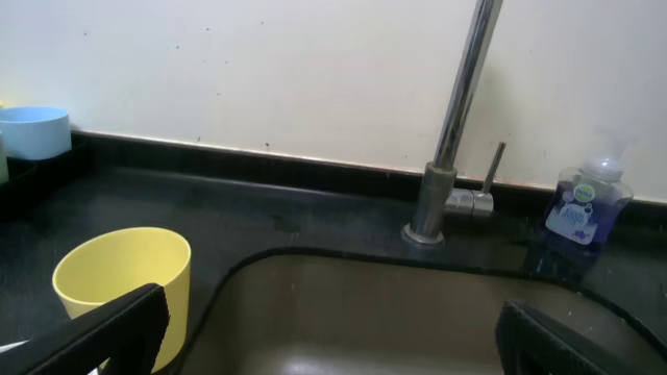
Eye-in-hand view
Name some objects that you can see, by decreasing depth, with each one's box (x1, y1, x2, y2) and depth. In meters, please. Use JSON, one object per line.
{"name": "purple soap bottle", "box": [541, 140, 634, 256], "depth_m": 0.429}
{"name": "kitchen sink", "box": [182, 255, 667, 375], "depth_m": 0.422}
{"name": "light blue cup", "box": [0, 106, 72, 160], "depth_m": 0.415}
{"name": "metal faucet", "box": [403, 0, 505, 245], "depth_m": 0.399}
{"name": "black tray", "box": [0, 141, 90, 218], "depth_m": 0.395}
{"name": "yellow cup", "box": [52, 227, 191, 372], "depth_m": 0.243}

